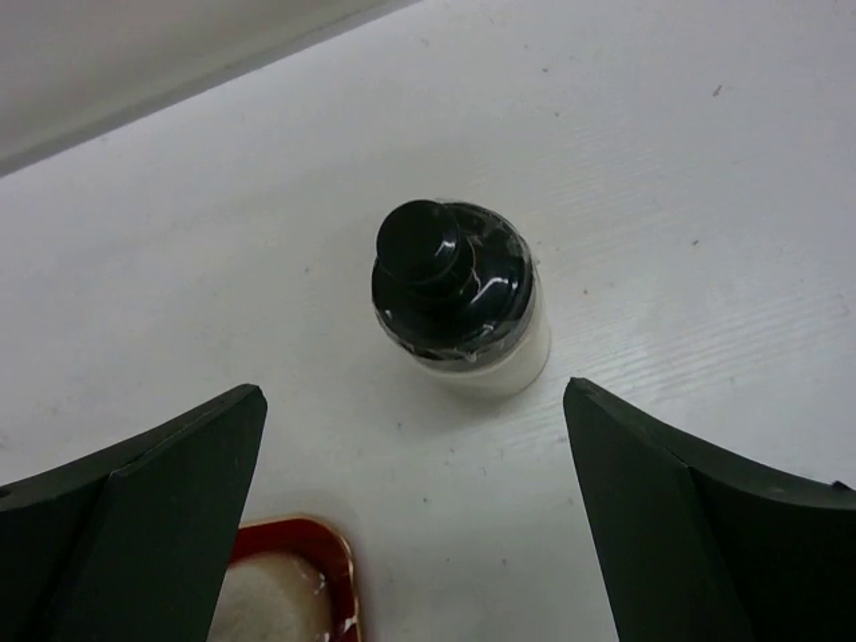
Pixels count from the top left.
Q: Quick one: is the red tray at x=310, y=538 leftward of the tool tip? True or false?
A: true
Q: what's the forward distance to the red tray at x=310, y=538 from the fingertips along the gripper's pointing direction
A: roughly 0.8 cm
